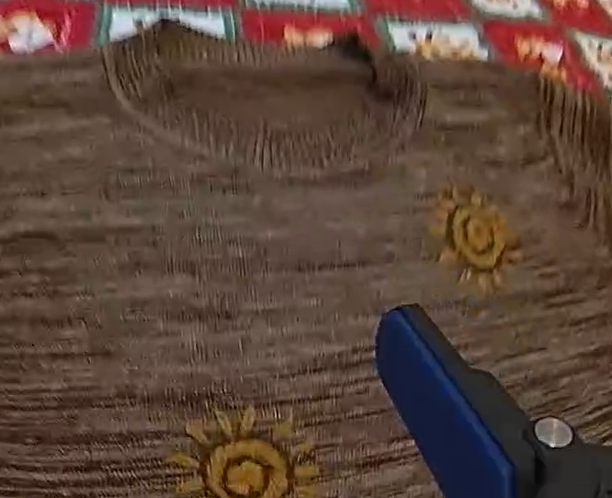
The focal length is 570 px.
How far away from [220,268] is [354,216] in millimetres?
71

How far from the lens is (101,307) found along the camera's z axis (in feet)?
0.708

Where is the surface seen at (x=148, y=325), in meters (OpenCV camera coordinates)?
(-0.061, 0.031, 0.218)

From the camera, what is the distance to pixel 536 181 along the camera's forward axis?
1.021ft

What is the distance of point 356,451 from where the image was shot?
214 mm

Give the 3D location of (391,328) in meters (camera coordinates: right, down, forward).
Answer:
(0.018, 0.016, 0.115)

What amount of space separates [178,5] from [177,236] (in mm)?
185

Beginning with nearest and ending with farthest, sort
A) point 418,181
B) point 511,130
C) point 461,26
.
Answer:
point 418,181 < point 511,130 < point 461,26

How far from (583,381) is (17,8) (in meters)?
0.389

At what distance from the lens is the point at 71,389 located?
0.195 meters

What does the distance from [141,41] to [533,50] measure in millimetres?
299

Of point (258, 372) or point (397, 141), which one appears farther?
point (397, 141)

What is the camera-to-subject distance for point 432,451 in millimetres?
96

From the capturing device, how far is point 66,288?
21.6 cm

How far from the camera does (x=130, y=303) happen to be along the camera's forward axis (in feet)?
0.726

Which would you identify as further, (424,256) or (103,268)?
(424,256)

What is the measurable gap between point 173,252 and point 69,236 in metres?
0.046

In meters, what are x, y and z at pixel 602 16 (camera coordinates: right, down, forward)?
(0.313, -0.204, 0.478)

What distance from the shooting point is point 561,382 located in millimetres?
249

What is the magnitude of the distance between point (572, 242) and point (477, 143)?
0.081 metres

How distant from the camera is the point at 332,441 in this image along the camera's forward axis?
214 mm

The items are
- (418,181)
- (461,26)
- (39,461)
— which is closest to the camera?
(39,461)

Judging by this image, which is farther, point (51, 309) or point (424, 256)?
point (424, 256)
